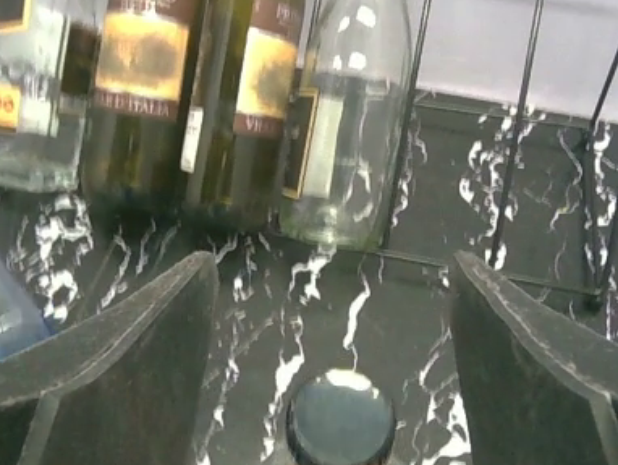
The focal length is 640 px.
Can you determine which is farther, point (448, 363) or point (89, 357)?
point (448, 363)

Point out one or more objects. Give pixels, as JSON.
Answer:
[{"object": "clear bottle", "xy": [340, 430]}]

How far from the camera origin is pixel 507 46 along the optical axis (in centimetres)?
60.8

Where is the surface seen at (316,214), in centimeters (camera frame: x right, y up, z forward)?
(0.6, 1.3, 46.1)

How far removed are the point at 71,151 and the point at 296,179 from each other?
0.651ft

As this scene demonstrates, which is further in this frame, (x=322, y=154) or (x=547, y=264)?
(x=547, y=264)

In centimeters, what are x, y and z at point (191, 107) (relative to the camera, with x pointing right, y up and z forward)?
(-8.9, 9.5, 48.3)

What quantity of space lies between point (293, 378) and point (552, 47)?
15.80 inches

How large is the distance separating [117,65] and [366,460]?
0.397 m

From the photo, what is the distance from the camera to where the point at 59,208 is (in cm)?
54.6

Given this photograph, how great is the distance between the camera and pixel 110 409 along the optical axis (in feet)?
0.277

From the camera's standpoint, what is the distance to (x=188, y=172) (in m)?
0.488

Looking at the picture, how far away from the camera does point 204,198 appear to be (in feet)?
1.606

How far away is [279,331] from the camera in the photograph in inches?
18.54

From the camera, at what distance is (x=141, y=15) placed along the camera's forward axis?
46.8cm

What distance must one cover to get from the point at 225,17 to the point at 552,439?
434 millimetres

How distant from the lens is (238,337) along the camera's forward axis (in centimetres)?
46.8

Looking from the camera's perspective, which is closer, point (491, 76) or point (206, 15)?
point (206, 15)
